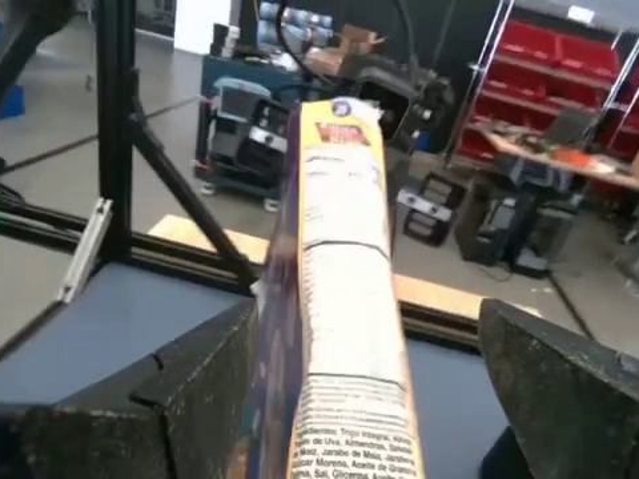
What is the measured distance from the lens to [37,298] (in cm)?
58.2

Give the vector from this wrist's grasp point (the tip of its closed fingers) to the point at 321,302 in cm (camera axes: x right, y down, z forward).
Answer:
(-1.1, -0.2, 0.9)

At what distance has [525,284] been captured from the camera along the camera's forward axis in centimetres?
268.7

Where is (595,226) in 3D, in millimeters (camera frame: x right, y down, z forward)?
(2561, -117, 3898)

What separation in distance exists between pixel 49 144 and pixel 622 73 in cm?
482.7

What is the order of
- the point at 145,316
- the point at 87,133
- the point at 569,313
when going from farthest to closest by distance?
1. the point at 87,133
2. the point at 569,313
3. the point at 145,316

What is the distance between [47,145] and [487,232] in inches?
122.56

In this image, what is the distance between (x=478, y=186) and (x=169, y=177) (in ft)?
9.03

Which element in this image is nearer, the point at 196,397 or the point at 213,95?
the point at 196,397

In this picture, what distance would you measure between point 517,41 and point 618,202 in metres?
1.73

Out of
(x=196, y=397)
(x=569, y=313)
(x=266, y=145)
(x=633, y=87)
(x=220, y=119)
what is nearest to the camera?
(x=196, y=397)

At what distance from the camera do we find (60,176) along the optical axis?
8.961 ft

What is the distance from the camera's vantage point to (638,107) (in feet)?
12.52

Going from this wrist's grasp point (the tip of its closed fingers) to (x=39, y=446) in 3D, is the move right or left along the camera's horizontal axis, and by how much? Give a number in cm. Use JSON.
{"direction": "left", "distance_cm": 3.6}

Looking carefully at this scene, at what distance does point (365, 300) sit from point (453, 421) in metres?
0.49

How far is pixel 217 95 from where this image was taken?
8.541 feet

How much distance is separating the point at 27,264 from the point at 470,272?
237.5 cm

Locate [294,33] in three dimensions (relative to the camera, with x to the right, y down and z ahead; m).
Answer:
(-0.146, -1.229, 2.554)

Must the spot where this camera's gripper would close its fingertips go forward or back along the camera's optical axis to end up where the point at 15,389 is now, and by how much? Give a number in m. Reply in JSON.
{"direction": "forward", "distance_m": 0.335}

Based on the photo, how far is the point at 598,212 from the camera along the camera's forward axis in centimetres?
398.6

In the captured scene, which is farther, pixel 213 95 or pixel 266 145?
pixel 213 95

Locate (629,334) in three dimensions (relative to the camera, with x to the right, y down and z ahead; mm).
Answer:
(1769, 544, 2392)

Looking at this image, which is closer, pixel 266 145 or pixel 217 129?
pixel 266 145

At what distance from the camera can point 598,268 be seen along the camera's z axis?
312.5cm

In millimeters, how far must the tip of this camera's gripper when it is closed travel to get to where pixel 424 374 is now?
532

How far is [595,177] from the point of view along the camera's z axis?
8.448 feet

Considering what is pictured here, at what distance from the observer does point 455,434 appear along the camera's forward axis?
0.51 meters
